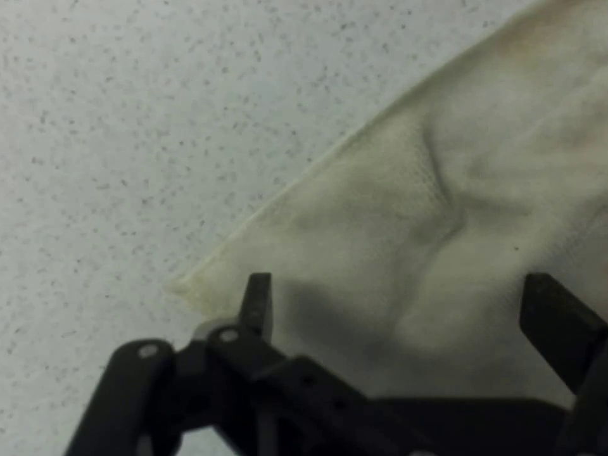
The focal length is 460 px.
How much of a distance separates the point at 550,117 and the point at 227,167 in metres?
0.117

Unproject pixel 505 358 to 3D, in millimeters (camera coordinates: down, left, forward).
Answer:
(51, -79, 181)

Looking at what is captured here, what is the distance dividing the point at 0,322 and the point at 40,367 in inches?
0.94

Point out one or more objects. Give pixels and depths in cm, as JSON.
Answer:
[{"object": "towel", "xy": [365, 221], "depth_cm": 17.3}, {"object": "speckled countertop", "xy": [56, 159], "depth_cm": 16.8}]

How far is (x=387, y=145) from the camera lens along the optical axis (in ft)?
0.543

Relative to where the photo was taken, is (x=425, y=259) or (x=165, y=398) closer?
(x=165, y=398)

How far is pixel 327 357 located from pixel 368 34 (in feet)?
0.401

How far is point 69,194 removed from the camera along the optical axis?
17.1 centimetres

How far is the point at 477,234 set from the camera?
0.173 metres

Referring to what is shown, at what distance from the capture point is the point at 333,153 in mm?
168

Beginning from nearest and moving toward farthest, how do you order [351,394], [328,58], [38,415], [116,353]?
[351,394] → [116,353] → [328,58] → [38,415]

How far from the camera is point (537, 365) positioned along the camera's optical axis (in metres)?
0.180

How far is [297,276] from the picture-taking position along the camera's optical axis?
178 mm

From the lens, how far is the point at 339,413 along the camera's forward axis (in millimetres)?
83

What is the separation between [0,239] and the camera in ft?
0.575

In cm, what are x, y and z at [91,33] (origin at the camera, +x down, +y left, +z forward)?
(-6.6, 7.2, 15.8)

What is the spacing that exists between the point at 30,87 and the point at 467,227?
0.538ft

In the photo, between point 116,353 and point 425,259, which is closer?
point 116,353
